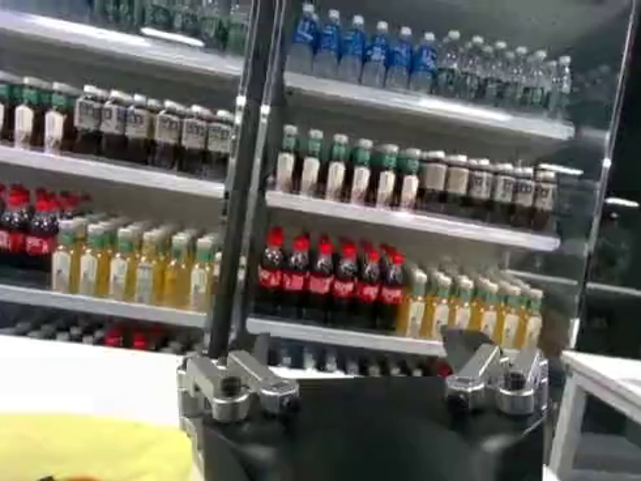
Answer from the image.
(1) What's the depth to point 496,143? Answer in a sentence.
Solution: From the viewpoint of this photo, point 496,143 is 1.48 m away.
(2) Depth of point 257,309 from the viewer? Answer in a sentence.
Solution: From the look of it, point 257,309 is 1.24 m from the camera.
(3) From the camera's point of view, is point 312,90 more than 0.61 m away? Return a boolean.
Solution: true
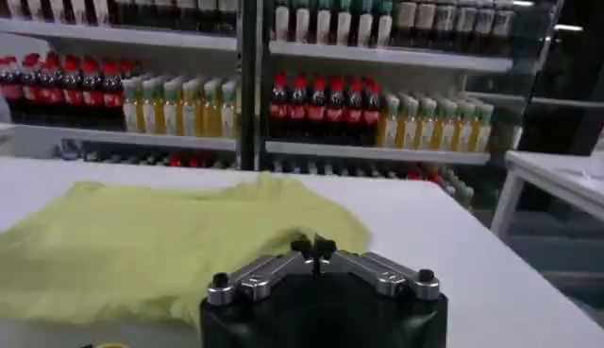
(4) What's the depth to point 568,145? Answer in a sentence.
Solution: From the viewpoint of this photo, point 568,145 is 2.04 m away.
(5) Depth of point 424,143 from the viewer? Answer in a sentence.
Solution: From the look of it, point 424,143 is 1.23 m from the camera.
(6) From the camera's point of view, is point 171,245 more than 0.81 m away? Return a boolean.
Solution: false
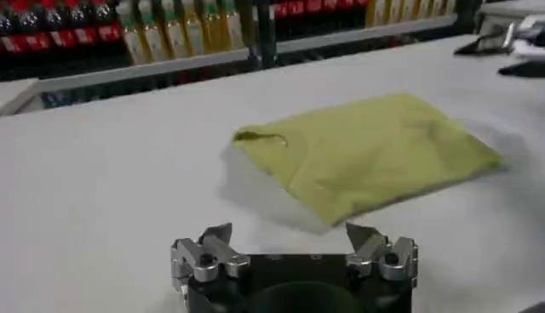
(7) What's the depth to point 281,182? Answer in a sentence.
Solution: From the viewpoint of this photo, point 281,182 is 0.31 m away.
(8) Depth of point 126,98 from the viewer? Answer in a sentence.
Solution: From the look of it, point 126,98 is 0.57 m from the camera.
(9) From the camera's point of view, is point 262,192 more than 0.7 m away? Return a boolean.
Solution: false
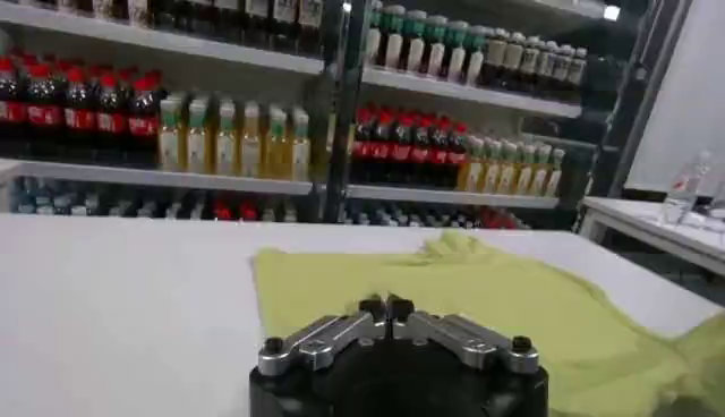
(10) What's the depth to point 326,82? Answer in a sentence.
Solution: From the viewpoint of this photo, point 326,82 is 1.07 m away.
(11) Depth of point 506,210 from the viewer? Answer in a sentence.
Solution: From the look of it, point 506,210 is 1.66 m from the camera.
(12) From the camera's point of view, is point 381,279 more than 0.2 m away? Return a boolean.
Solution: true
